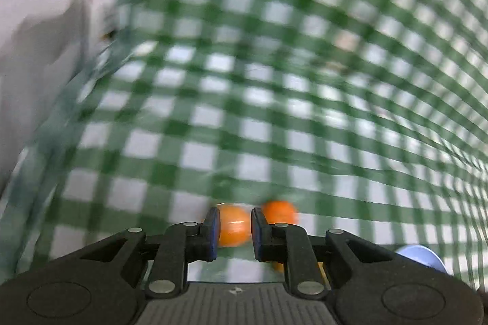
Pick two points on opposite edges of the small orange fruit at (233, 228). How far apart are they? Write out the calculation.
Physical size ≈ 3.7 cm
Edges: (233, 205), (234, 246)
Size in the image = √((234 - 233)² + (246 - 205)²) = 41 px
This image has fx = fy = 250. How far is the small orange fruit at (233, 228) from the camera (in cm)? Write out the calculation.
Distance = focal length × physical size / size in the image = 250 × 3.7 / 41 = 22.6 cm
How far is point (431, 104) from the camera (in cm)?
42.8
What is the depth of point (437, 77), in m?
0.378
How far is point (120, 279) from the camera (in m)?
0.058
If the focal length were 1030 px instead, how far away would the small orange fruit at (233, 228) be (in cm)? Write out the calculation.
Distance = focal length × physical size / size in the image = 1030 × 3.7 / 41 = 93.0 cm
